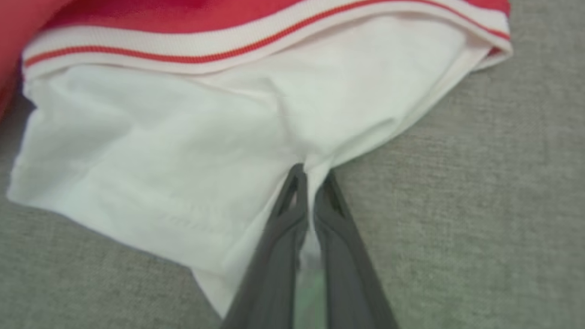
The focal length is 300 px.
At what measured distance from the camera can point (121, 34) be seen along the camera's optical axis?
0.094 meters

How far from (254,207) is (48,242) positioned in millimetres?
71

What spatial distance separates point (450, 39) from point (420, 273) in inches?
2.92

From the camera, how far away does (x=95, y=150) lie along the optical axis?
9.3 cm

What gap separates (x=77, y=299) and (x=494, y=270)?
0.418 feet

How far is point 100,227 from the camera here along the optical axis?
0.090m

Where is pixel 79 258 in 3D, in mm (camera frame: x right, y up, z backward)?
(-68, -30, -97)

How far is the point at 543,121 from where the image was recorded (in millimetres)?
91

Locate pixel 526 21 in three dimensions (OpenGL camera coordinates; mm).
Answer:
(88, 54, -101)

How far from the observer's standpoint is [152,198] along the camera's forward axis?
87 mm

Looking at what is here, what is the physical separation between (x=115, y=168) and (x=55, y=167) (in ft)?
0.064

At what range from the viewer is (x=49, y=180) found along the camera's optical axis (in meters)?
0.093

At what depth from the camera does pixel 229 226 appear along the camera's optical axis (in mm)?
87

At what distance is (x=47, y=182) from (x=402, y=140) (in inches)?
4.42

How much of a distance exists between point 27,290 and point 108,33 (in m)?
0.086

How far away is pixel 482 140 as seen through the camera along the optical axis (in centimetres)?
9.1

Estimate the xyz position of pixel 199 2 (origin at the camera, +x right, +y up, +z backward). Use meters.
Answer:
(-0.032, 0.055, -0.100)

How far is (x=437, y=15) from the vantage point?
8.9 cm
